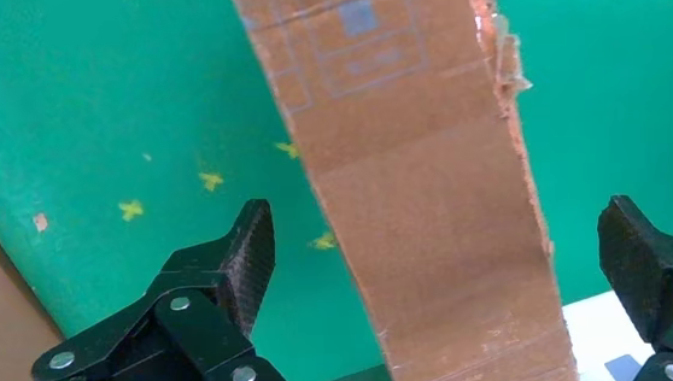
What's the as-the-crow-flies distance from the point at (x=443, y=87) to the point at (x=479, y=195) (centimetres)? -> 2.8 centimetres
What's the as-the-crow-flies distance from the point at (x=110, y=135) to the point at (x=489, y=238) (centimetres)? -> 30.1 centimetres
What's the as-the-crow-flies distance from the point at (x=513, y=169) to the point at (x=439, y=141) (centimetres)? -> 1.9 centimetres
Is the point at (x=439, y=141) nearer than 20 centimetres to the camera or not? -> yes
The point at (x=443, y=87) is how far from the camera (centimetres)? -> 11.1 centimetres
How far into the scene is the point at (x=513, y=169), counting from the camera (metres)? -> 0.118 metres
